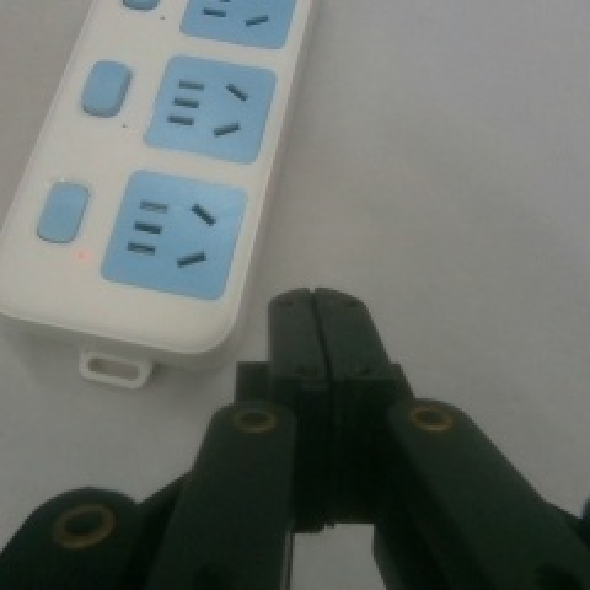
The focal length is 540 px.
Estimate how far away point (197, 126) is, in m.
0.157
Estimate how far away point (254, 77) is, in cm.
16.3
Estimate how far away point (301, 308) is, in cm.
10.9
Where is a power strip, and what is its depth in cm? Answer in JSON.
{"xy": [119, 271], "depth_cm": 14.4}
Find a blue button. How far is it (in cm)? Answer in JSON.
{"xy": [67, 195], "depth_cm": 15.1}
